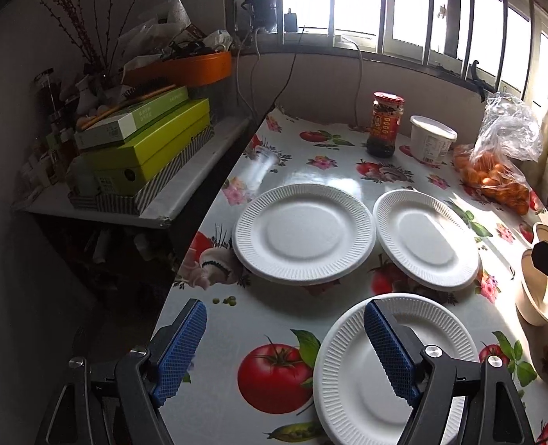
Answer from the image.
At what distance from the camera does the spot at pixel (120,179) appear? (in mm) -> 361 mm
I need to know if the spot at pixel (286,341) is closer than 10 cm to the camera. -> No
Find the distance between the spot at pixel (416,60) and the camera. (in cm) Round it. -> 49 cm
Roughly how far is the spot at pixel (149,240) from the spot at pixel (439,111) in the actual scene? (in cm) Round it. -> 93 cm
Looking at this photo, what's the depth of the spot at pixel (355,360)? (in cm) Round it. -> 18 cm
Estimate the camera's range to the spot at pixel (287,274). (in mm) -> 243 mm
